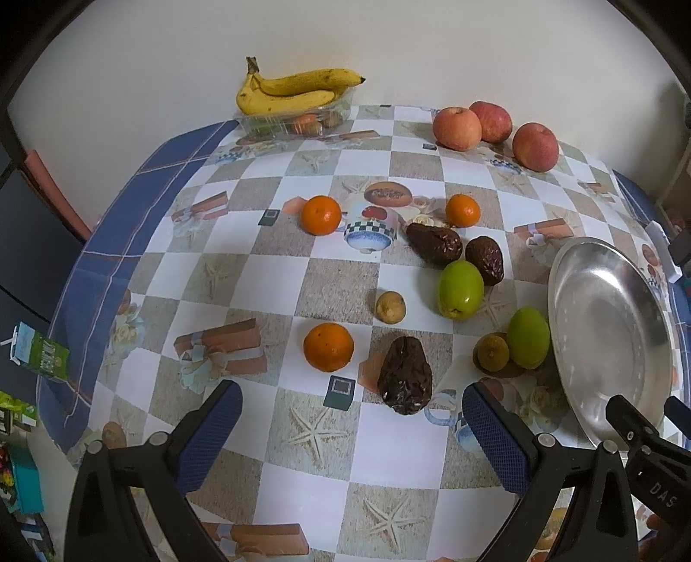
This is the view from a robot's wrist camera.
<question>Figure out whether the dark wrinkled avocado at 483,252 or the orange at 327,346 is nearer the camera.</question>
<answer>The closer one is the orange.</answer>
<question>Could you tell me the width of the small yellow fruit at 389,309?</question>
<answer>2.2 cm</answer>
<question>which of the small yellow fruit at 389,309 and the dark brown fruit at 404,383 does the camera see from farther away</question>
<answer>Probably the small yellow fruit.</answer>
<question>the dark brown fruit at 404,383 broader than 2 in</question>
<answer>no</answer>
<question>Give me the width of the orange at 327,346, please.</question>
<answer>It measures about 3.4 cm.</answer>
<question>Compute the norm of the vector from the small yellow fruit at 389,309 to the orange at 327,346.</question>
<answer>Roughly 5.3 cm.</answer>
